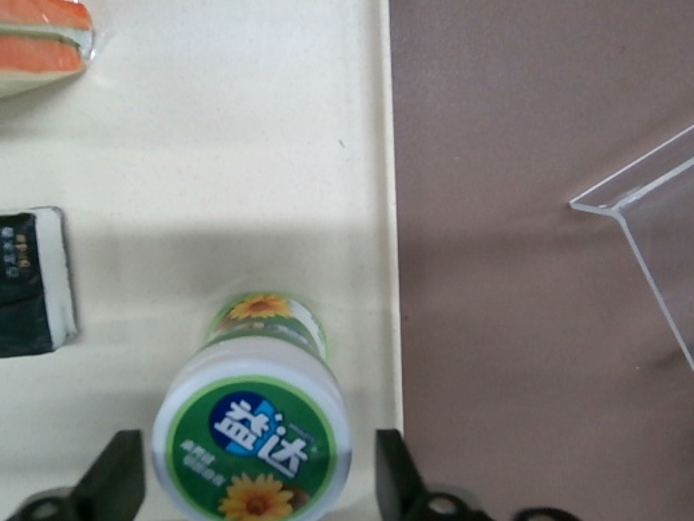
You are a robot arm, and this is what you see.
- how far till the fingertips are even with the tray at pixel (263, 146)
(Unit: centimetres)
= 6.1
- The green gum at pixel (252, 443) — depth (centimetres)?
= 13.6
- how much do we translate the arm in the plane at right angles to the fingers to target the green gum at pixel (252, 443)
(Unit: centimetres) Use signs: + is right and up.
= -0.1, +0.9
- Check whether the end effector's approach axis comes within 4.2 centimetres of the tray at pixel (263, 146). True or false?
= False
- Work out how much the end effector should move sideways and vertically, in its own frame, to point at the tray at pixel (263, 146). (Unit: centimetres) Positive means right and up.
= -0.3, +9.4
